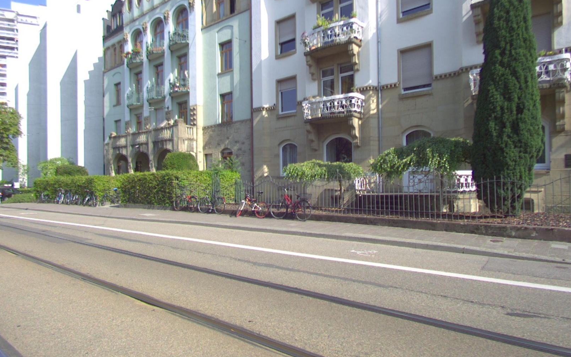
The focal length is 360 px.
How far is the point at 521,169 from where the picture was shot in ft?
30.5

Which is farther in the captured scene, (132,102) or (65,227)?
(132,102)

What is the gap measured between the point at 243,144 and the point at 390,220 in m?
13.7

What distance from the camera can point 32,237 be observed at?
10091mm

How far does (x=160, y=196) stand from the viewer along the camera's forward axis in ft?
59.6

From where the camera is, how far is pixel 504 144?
9354 mm

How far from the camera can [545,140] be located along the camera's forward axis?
9417 millimetres

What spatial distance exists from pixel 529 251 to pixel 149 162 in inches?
933

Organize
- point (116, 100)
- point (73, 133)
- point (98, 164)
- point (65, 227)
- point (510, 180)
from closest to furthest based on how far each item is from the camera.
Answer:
point (510, 180) < point (65, 227) < point (116, 100) < point (98, 164) < point (73, 133)

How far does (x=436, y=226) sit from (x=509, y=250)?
2.25m

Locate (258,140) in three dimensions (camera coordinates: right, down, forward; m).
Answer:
(-1.70, -2.27, 21.78)

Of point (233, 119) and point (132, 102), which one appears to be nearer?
point (233, 119)

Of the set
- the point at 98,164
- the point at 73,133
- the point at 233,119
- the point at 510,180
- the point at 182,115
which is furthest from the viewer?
the point at 73,133

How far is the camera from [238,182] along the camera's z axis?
1905cm

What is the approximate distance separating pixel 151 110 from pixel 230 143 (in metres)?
9.37

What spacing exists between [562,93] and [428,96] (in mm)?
4850

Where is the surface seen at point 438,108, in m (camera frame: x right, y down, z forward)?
(6.67, -2.97, 15.76)

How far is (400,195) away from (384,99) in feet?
17.4

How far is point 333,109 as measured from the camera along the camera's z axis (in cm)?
2008

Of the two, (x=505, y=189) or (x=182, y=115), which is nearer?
(x=505, y=189)

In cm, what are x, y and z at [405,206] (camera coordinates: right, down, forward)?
(431, 99, 1301)

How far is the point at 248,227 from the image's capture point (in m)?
11.5

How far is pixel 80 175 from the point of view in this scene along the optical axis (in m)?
29.5
